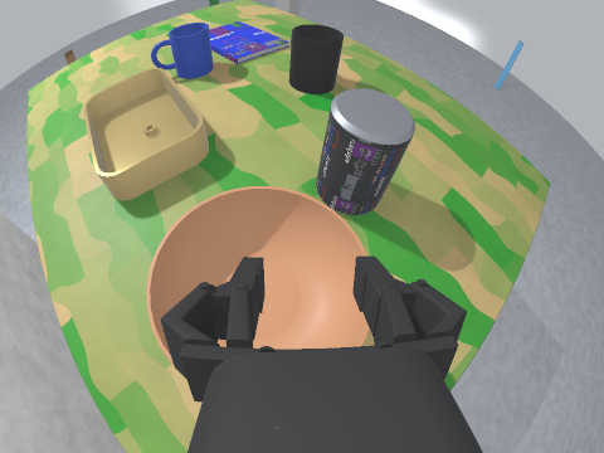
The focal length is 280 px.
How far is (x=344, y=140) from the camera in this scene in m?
0.21

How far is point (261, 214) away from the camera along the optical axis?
10.01 inches

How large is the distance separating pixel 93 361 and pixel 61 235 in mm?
156

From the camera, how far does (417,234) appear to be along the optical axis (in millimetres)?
289

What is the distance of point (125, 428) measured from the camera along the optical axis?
16.6cm

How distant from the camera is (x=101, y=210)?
26.9 centimetres

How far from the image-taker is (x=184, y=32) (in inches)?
14.74

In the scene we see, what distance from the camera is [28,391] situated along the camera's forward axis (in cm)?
30.4

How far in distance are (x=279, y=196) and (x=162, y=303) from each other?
5.22 inches

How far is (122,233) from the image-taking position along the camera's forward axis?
0.847 ft

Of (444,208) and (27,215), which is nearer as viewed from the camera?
(444,208)

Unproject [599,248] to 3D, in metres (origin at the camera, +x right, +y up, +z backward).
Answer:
(2.564, -0.187, -1.463)

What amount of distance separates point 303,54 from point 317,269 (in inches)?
11.51

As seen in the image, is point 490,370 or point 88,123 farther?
point 490,370

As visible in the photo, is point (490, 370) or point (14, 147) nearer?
point (490, 370)

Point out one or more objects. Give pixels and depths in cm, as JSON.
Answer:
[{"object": "bowl", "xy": [292, 259], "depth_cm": 25.7}, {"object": "can", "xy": [361, 149], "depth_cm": 21.0}, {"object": "book", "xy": [243, 42], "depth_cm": 46.4}, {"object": "tray", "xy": [130, 139], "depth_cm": 32.3}, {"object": "mug", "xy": [315, 58], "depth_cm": 34.4}]

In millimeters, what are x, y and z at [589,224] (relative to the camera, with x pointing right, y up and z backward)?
(2540, 16, -1577)

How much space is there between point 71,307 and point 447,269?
1.289 feet
